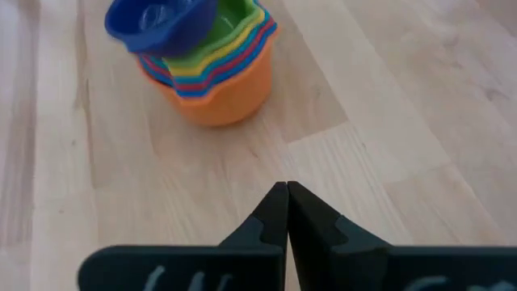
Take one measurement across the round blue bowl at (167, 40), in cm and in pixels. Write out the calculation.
True size ≈ 5.0 cm
Edge pixels: (106, 28), (210, 28)
Size in pixels = 210 - 106 = 104 px
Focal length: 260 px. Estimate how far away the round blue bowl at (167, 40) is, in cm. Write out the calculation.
Depth = focal length * true size / size in pixels = 260 * 5.0 / 104 = 12.5 cm
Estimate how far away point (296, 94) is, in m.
0.194
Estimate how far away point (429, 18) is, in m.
0.208
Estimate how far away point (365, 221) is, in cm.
15.5
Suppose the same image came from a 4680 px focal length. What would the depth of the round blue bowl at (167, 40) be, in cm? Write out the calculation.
Depth = focal length * true size / size in pixels = 4680 * 5.0 / 104 = 225.0 cm
